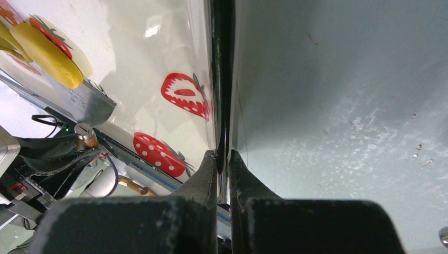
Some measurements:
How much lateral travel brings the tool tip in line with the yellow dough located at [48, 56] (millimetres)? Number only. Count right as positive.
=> -120
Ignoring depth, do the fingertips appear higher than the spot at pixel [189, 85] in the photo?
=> no
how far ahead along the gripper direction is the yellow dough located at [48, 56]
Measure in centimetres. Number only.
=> 5
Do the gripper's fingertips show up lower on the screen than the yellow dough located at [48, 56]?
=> yes
